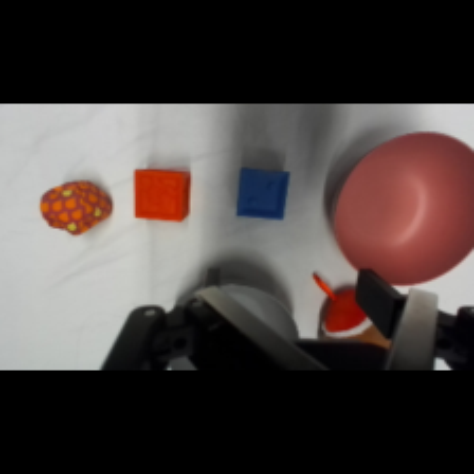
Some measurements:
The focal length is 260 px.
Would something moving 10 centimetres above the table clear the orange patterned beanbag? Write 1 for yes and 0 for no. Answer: 1
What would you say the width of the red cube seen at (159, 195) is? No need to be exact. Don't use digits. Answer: six centimetres
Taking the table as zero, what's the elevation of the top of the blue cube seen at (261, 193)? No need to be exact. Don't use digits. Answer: five centimetres
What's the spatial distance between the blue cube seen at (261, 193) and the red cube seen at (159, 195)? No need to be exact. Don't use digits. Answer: twelve centimetres
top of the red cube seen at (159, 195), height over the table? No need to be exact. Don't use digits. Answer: five centimetres
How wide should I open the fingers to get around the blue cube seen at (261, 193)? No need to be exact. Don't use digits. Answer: five centimetres
